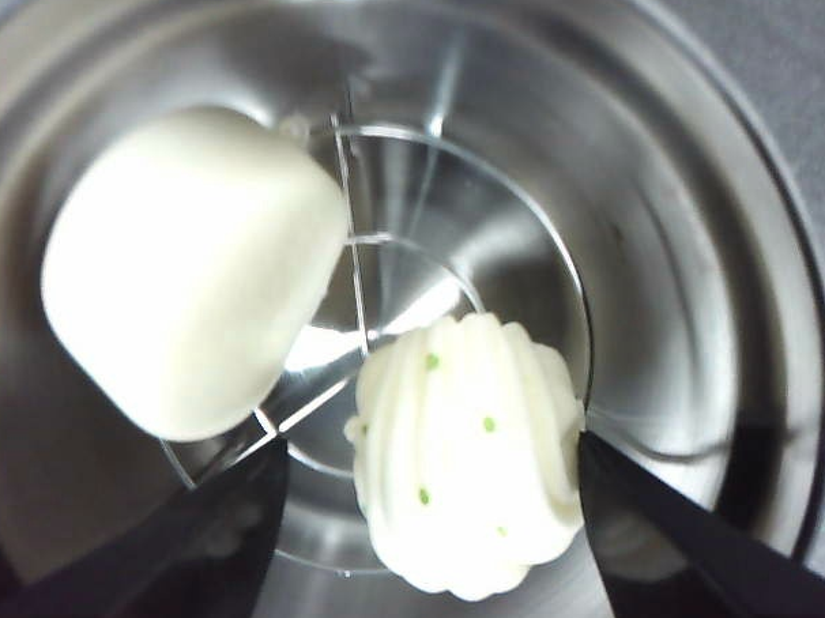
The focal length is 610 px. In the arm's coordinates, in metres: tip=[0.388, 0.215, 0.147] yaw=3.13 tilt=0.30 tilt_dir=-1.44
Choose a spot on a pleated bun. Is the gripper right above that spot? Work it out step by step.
Pleated bun: pixel (470, 459)
Going straight down, the gripper lands at: (436, 454)
Gap right in the image ≈ 0.007 m
Gap up in the image ≈ 0.000 m
Image right, in the arm's axes = (cos(yaw), sin(yaw)) = (cos(3.13), sin(3.13)) = (-1.000, 0.012)
Image up, in the arm's axes = (-sin(yaw), cos(yaw)) = (-0.012, -1.000)
Move = gap right × image right + gap up × image up = 0.007 × (-1.000, 0.012) + 0.000 × (-0.012, -1.000) = (-0.007, 0.000) m
Goal = tip + move = (0.388, 0.215) + (-0.007, 0.000) = (0.381, 0.215) m
Distance to move = √((-0.007)² + 0.000²) = 0.007 m
Lined up (within 0.02 m)? 0.007 < 0.02, so yes
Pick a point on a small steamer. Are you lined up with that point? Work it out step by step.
Small steamer: pixel (693, 255)
Going straight down, the gripper lands at: (436, 454)
Gap right in the image ≈ 0.068 m
Gap up in the image ≈ 0.041 m
Image right, in the arm's axes = (cos(yaw), sin(yaw)) = (cos(3.13), sin(3.13)) = (-1.000, 0.012)
Image up, in the arm's axes = (-sin(yaw), cos(yaw)) = (-0.012, -1.000)
Move = gap right × image right + gap up × image up = 0.068 × (-1.000, 0.012) + 0.041 × (-0.012, -1.000) = (-0.068, -0.040) m
Goal = tip + move = (0.388, 0.215) + (-0.068, -0.040) = (0.320, 0.175) m
Distance to move = √((-0.068)² + (-0.040)²) = 0.079 m
Lined up (within 0.02 m)? 0.079 ≥ 0.02, so no
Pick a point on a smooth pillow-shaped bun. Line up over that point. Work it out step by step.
Smooth pillow-shaped bun: pixel (189, 268)
Going straight down, the gripper lands at: (436, 454)
Gap right in the image ≈ -0.042 m
Gap up in the image ≈ 0.037 m
Image right, in the arm's axes = (cos(yaw), sin(yaw)) = (cos(3.13), sin(3.13)) = (-1.000, 0.012)
Image up, in the arm's axes = (-sin(yaw), cos(yaw)) = (-0.012, -1.000)
Move = gap right × image right + gap up × image up = -0.042 × (-1.000, 0.012) + 0.037 × (-0.012, -1.000) = (0.042, -0.038) m
Goal = tip + move = (0.388, 0.215) + (0.042, -0.038) = (0.430, 0.177) m
Distance to move = √(0.042² + (-0.038)²) = 0.057 m
Lined up already (within 0.02 m)? 0.057 ≥ 0.02, so no
